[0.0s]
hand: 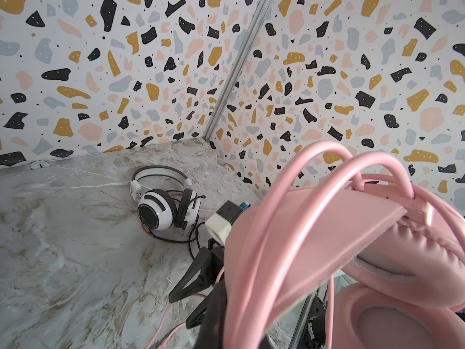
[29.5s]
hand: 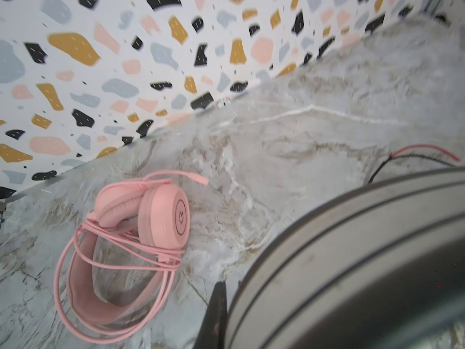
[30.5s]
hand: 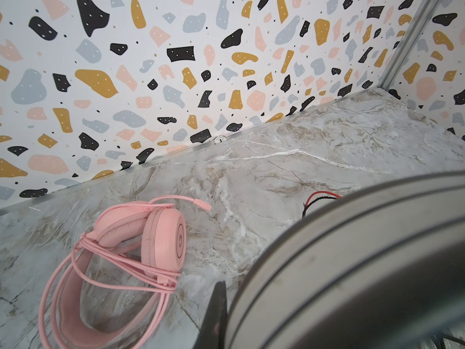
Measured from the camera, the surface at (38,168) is 41.7cm away.
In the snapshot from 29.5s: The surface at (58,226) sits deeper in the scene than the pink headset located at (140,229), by 12.8cm.
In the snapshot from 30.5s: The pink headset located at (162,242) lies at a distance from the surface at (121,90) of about 28.9cm.
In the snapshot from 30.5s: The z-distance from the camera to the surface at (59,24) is 29.8cm.
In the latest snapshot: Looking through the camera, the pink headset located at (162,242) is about 27.5cm away.
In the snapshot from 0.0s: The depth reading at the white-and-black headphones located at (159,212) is 46.0cm.
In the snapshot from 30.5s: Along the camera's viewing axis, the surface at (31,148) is 38.8cm out.
